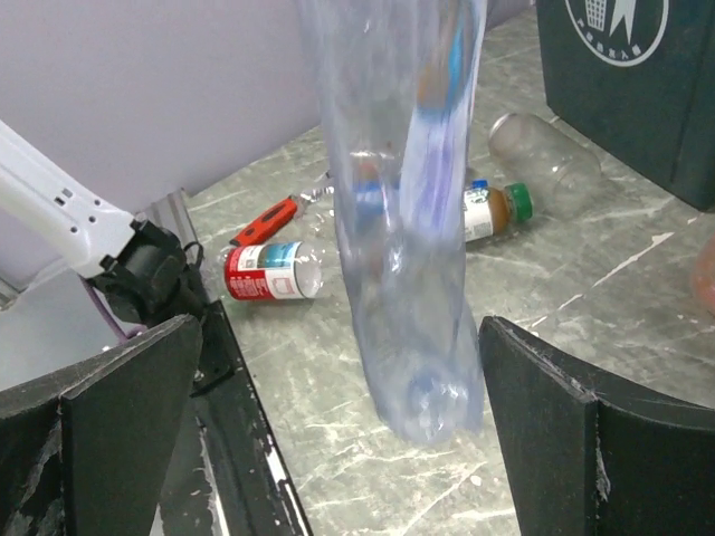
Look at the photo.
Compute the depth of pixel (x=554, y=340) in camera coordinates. Looking through the camera, pixel (x=554, y=340) is about 436 mm away.
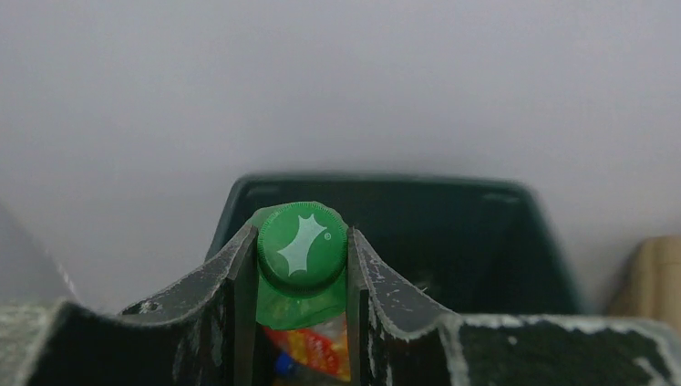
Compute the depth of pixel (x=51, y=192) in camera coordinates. Looking through the camera, pixel (x=51, y=192) is about 448 mm away.
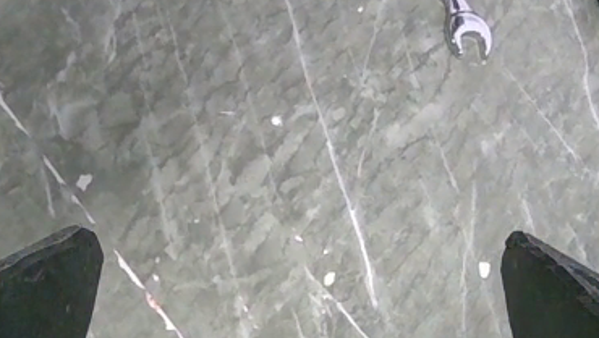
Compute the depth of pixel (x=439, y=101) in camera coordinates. Looking through the camera, pixel (x=439, y=101) is about 452 mm away.
